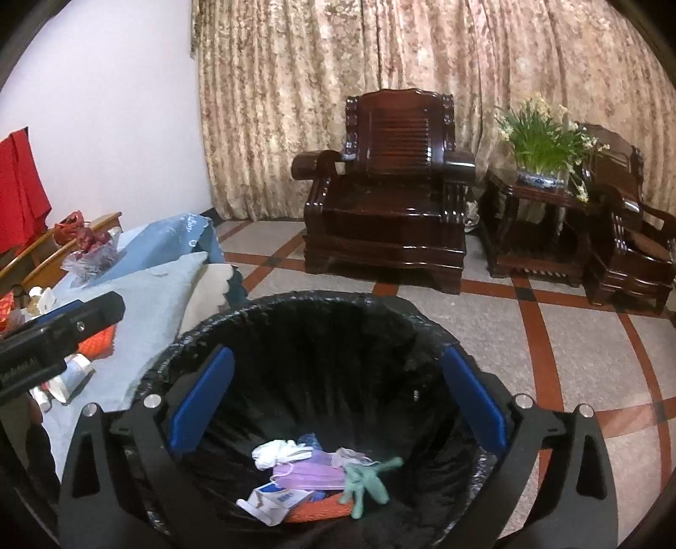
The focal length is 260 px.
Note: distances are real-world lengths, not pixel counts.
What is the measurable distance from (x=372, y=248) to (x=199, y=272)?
84.0 centimetres

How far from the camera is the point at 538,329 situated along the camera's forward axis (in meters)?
0.822

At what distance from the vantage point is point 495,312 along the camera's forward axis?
0.954 meters

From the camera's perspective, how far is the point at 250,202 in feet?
7.304

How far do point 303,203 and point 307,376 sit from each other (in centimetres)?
194.5

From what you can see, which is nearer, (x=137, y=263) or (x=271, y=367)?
(x=271, y=367)

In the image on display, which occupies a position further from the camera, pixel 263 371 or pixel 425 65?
pixel 425 65

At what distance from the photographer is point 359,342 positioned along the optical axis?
0.979 ft

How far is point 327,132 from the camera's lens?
5.669 ft

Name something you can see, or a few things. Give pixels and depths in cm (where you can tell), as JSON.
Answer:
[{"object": "potted plant", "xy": [545, 143]}, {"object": "purple face mask", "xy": [308, 472], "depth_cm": 31.4}, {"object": "small carton", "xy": [275, 502]}, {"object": "green glove", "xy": [365, 482], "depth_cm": 28.6}, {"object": "black liner", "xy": [295, 308], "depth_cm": 30.9}]

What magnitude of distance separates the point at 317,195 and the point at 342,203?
12.6 cm

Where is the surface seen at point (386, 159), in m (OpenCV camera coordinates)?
(0.293, -0.721, 1.468)

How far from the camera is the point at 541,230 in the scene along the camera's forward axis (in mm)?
1352

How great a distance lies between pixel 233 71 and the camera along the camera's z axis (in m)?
1.587

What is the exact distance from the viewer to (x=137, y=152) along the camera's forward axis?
1.426 meters

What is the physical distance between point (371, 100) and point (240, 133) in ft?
3.946

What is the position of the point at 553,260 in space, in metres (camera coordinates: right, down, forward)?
(1.156, -0.085, 1.043)

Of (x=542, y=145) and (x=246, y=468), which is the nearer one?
(x=246, y=468)
